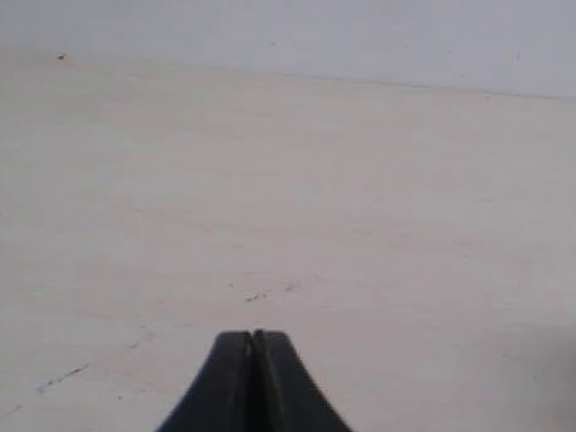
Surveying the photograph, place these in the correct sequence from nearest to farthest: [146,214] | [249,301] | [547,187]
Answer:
[249,301] → [146,214] → [547,187]

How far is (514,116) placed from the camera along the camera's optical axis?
625 mm

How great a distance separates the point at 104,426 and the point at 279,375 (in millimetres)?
228

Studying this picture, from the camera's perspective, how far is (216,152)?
1.683 ft

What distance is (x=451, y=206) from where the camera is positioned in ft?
1.580

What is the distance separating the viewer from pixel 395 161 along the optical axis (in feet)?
1.741

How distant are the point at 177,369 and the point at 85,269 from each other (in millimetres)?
100

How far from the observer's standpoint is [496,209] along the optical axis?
0.483 metres

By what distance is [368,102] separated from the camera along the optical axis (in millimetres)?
621

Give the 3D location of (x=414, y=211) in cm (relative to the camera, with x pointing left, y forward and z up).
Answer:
(-9.5, 47.2, 0.4)

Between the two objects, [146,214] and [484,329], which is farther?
[146,214]

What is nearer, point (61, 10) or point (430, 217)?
point (430, 217)

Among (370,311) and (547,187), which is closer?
(370,311)

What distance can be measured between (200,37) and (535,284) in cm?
40.5

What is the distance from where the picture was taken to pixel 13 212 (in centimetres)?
42.0

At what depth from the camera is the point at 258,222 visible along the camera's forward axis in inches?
17.32

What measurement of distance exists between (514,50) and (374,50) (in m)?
0.139

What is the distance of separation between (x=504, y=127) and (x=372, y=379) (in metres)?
0.356

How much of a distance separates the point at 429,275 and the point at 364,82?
12.16 inches

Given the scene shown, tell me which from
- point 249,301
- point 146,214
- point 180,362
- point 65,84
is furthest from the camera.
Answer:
point 65,84

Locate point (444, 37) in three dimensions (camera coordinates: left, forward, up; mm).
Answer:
(-157, 631, 180)

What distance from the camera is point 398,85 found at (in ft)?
2.173

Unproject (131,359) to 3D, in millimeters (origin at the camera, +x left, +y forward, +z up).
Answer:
(84, 327, -77)
